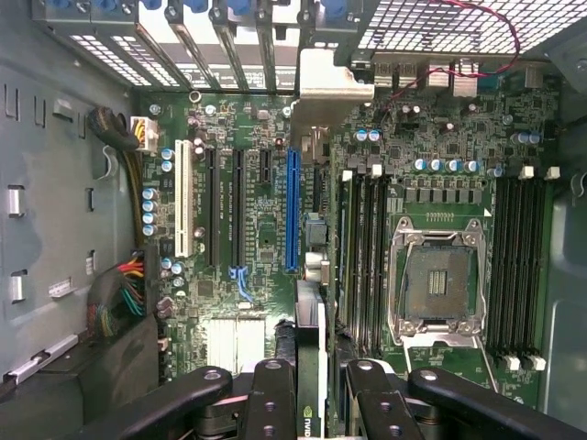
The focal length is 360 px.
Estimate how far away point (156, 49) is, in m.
0.195
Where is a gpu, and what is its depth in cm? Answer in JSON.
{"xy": [311, 339], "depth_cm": 13.1}
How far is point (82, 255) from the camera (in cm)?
21.1
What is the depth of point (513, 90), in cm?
26.7
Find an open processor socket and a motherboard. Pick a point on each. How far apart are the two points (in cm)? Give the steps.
Open processor socket: pixel (439, 279), depth ≈ 28.4 cm
Motherboard: pixel (261, 242), depth ≈ 28.0 cm
Offset in the image plane ≈ 14.3 cm
Depth offset = 28.4 - 28.0 = 0.4 cm
Total distance = √(offset in the image plane² + depth offset²) = √(14.3² + 0.4²) = 14.3 cm
